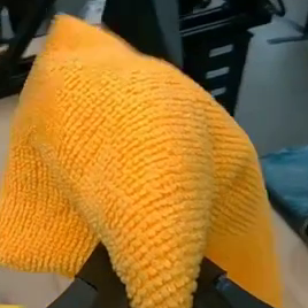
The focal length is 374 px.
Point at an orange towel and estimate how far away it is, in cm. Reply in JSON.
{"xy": [159, 289], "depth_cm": 7.2}
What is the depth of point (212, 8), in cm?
68.8
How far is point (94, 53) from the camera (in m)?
0.113
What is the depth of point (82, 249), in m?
0.114
